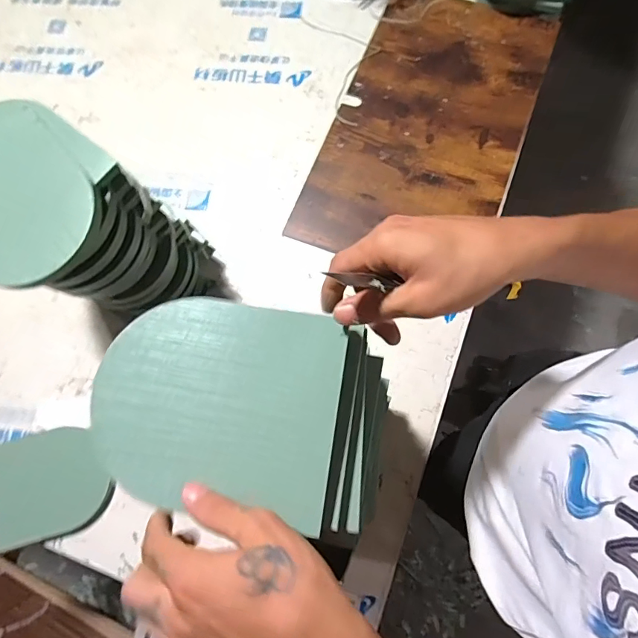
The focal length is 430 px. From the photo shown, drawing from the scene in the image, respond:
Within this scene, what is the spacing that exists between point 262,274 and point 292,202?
134mm

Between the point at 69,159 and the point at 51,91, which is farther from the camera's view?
the point at 51,91

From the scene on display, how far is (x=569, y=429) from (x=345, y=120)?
2.064ft

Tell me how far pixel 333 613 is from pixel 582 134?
6.896 ft

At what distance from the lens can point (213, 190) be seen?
0.750m

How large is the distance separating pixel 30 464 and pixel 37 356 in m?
0.162

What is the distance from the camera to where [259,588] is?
227mm

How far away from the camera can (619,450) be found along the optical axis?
24.9 centimetres

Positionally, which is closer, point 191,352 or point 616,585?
point 616,585

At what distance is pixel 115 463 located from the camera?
30.2cm

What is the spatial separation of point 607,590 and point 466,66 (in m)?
0.816

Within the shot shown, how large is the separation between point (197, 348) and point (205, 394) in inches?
1.33

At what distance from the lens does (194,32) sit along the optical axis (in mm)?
822

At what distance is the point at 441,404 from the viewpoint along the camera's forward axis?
2.066 ft

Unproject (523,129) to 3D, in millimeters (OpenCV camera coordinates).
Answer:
(341, -315, 703)

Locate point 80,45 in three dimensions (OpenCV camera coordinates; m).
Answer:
(-0.453, -0.521, 0.837)

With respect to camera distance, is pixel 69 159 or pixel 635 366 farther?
pixel 69 159

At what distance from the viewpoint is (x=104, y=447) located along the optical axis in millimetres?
301

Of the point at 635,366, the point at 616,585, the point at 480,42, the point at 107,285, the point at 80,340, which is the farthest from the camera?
the point at 480,42

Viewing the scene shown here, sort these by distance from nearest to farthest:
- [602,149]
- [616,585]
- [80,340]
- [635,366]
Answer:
[616,585]
[635,366]
[80,340]
[602,149]

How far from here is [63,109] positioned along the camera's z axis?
0.805m

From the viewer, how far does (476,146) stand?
72.8 centimetres

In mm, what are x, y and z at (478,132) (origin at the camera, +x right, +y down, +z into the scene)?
(275, -320, 731)
